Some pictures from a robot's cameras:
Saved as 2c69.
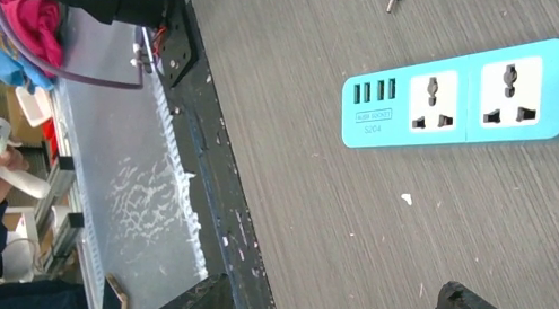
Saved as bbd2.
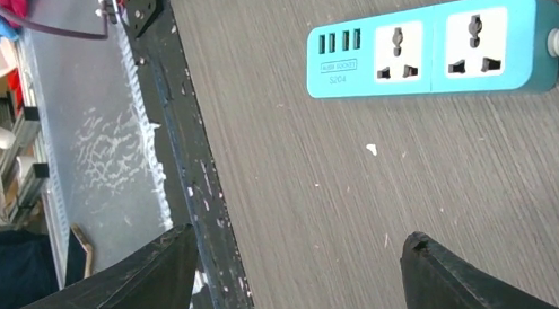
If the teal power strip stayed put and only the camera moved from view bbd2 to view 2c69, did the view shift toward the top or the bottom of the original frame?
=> the top
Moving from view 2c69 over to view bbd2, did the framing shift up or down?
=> down
